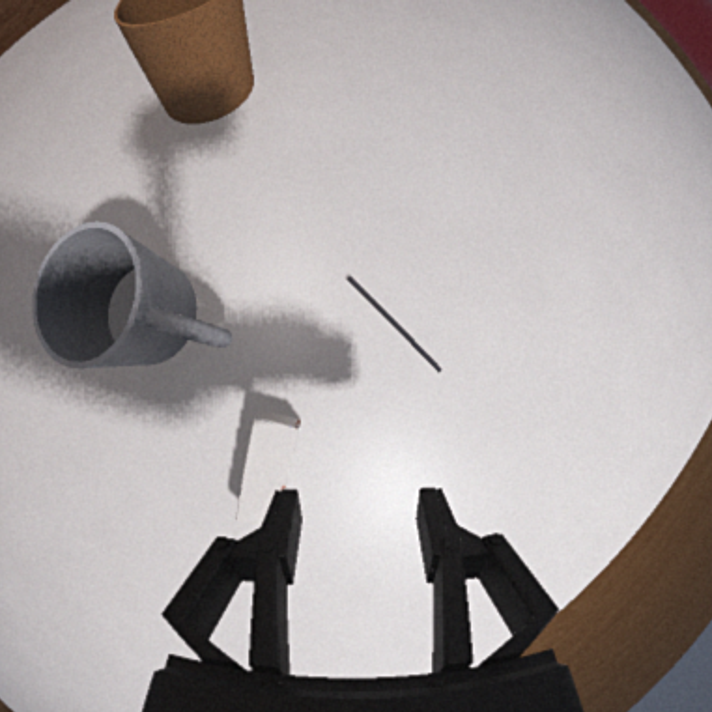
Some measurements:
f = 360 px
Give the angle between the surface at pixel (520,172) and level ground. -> 0 degrees
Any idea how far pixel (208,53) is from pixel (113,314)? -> 7.0 inches
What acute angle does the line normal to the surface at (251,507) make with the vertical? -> 0 degrees
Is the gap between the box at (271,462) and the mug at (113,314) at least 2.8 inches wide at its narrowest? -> No
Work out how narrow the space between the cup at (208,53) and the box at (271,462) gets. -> 8.4 inches
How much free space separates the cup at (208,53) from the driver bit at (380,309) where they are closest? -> 6.2 inches
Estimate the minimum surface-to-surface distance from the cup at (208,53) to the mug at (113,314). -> 4.3 inches
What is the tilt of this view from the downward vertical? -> 7 degrees
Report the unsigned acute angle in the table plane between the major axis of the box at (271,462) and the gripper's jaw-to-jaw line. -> 76 degrees
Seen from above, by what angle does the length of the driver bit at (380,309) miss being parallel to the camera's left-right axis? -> 44 degrees
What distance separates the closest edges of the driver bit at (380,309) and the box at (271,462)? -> 3.2 inches
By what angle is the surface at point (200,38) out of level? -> 90 degrees
